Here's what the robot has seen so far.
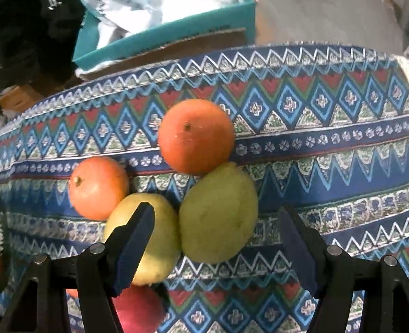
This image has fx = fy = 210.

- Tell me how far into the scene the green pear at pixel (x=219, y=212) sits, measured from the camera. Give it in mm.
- 141 millimetres
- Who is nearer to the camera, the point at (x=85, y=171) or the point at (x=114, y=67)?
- The point at (x=85, y=171)
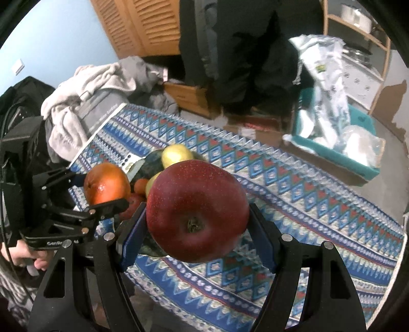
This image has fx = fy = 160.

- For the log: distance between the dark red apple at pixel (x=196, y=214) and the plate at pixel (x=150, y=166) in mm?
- 341 millimetres
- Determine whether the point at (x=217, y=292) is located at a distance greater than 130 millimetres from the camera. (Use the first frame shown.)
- Yes
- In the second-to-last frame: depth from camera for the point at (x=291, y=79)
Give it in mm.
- 198 millimetres
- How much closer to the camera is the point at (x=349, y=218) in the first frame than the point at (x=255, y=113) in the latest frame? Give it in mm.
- 585 millimetres
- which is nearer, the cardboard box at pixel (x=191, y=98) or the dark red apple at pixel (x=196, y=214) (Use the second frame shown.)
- The dark red apple
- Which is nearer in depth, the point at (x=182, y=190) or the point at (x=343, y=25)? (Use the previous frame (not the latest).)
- The point at (x=182, y=190)
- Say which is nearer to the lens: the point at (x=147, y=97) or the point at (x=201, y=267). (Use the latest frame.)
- The point at (x=201, y=267)
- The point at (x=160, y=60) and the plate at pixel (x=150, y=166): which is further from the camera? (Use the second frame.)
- The point at (x=160, y=60)
